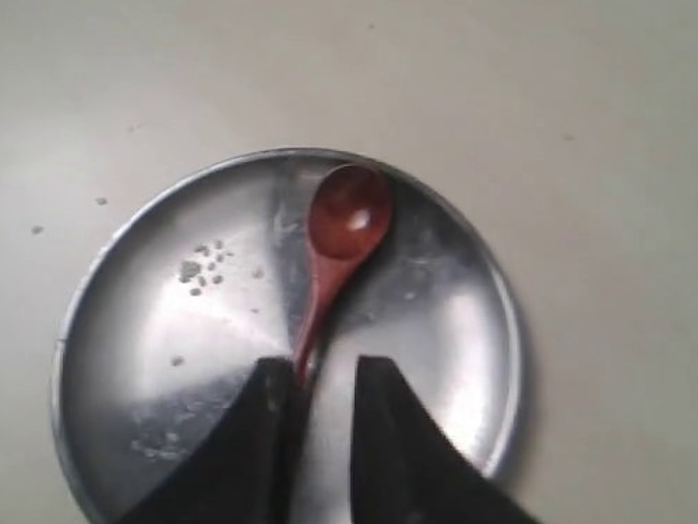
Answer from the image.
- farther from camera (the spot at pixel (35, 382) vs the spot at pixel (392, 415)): spot at pixel (35, 382)
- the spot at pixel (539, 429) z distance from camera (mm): 301
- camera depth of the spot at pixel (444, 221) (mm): 324
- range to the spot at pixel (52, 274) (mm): 333
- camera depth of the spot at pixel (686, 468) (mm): 294
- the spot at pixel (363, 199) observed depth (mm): 327
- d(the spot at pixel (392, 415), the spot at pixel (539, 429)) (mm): 224
